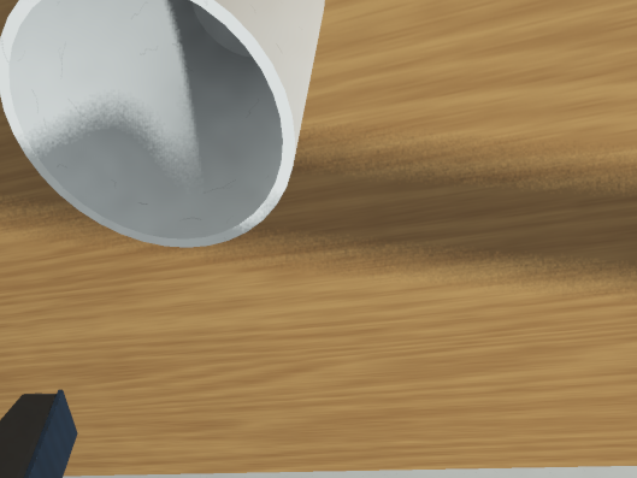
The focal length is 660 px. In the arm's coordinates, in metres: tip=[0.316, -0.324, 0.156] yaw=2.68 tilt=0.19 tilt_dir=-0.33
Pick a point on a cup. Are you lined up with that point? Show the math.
Cup: at (161, 100)
Where the gripper would land: (423, 47)
Error right in the image ≈ -0.084 m
Error up in the image ≈ -0.006 m
Image right, in the arm's axes = (cos(yaw), sin(yaw)) = (cos(2.68), sin(2.68)) = (-0.895, 0.445)
Image up, in the arm's axes = (-sin(yaw), cos(yaw)) = (-0.445, -0.895)
Move = error right · image right + error up · image up = -0.084 · (-0.895, 0.445) + (-0.006) · (-0.445, -0.895) = (0.078, -0.032) m
Target = tip + move = (0.316, -0.324) + (0.078, -0.032) = (0.394, -0.356) m
Length of the move = √(0.078² + (-0.032)²) = 0.084 m
Lined up (within 0.02 m)? 0.084 ≥ 0.02, so no
